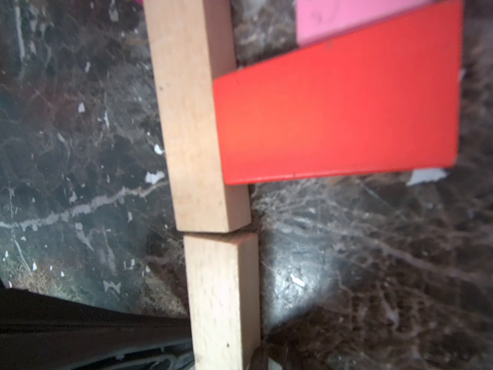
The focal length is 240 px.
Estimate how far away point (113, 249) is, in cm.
14.0
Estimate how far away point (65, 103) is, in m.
0.134
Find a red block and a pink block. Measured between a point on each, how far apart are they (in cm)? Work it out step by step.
Red block: pixel (347, 106), depth ≈ 5.8 cm
Pink block: pixel (328, 16), depth ≈ 5.7 cm
Difference in the image plane ≈ 2.0 cm
Depth difference = 5.8 − 5.7 = 0.1 cm
Distance = √(difference in the image plane² + depth difference²) = √(2.0² + 0.1²) = 2.0 cm
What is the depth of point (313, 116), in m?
0.062
